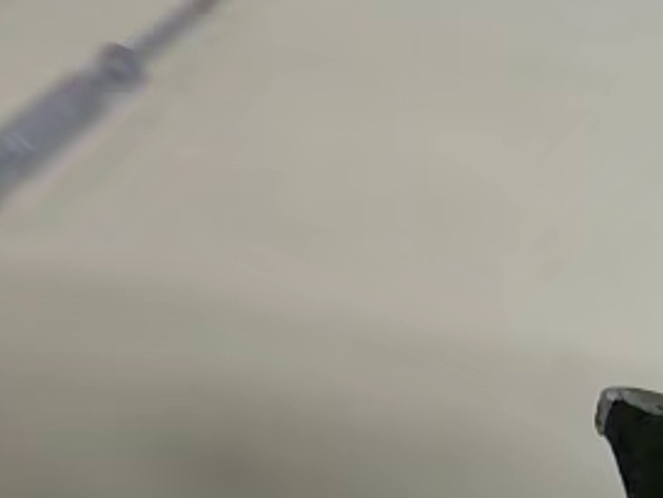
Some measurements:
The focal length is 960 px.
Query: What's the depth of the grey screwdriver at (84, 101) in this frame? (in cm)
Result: 24.8
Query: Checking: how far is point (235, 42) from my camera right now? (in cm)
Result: 27.2
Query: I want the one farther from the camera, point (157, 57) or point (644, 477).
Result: point (157, 57)
